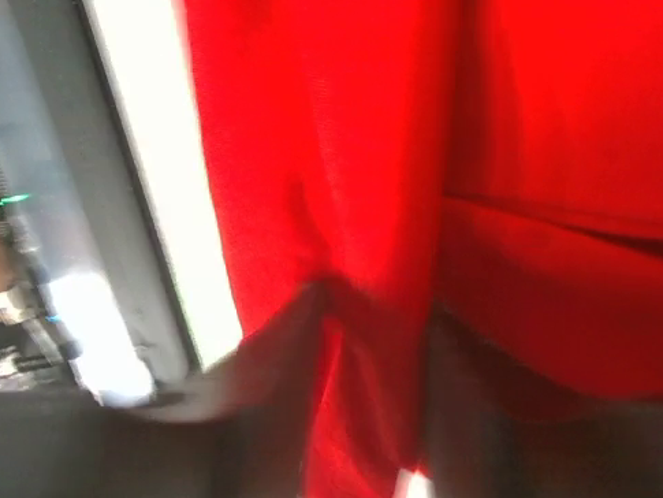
Which of the spot at pixel x=450, y=30 and the spot at pixel x=149, y=229 is the camera farther from?
spot at pixel x=149, y=229
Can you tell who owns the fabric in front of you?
No, I can't tell who owns it from the picture.
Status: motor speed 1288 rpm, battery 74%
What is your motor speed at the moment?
1288 rpm
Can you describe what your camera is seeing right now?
Bright red fabric with soft folds fills most of the view, with blurry dark gripper fingers along the bottom and a grey and white edge and a blurred background on the left.
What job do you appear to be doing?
Handling a piece of fabric
